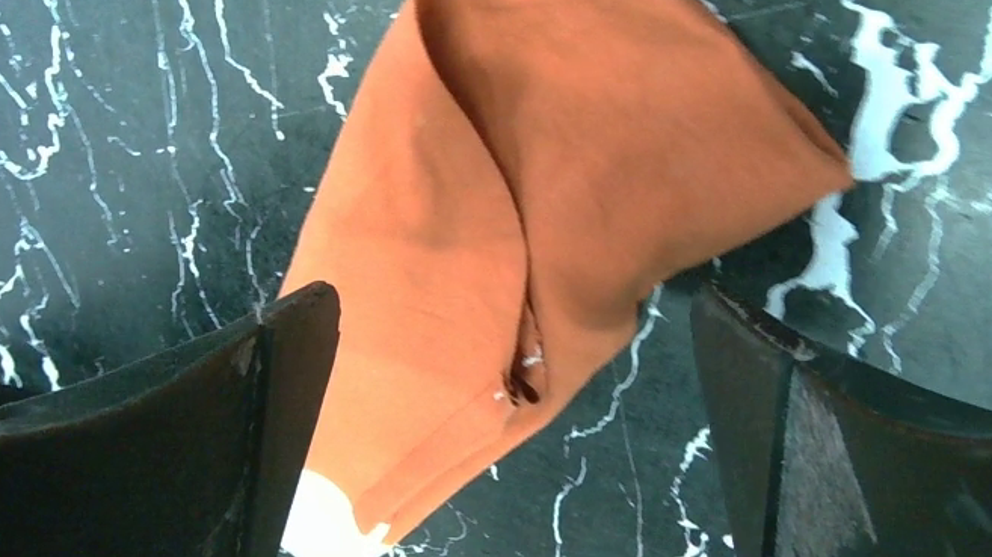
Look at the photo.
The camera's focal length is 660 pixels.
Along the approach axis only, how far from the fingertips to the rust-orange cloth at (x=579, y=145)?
~1in

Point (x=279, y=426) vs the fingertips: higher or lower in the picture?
lower

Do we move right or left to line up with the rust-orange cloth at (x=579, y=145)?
right

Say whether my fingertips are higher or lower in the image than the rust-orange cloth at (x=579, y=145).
lower

